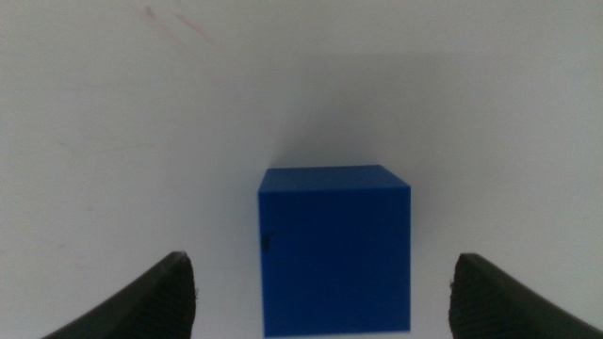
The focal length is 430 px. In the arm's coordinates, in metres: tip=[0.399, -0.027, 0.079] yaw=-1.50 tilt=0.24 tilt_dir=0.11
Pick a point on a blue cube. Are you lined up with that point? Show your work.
Blue cube: pixel (335, 208)
Spot straight below the gripper: (322, 255)
Gap right in the image ≈ 0.004 m
Gap up in the image ≈ 0.017 m
Image right, in the arm's axes = (cos(yaw), sin(yaw)) = (cos(-1.50), sin(-1.50)) = (0.071, -0.997)
Image up, in the arm's axes = (-sin(yaw), cos(yaw)) = (0.997, 0.071)
Move = gap right × image right + gap up × image up = 0.004 × (0.071, -0.997) + 0.017 × (0.997, 0.071) = (0.017, -0.003) m
New position = tip + move = (0.399, -0.027) + (0.017, -0.003) = (0.416, -0.030) m
Length of the move = √(0.017² + (-0.003)²) = 0.017 m
Lined up (within 0.02 m)? 0.017 < 0.02, so yes
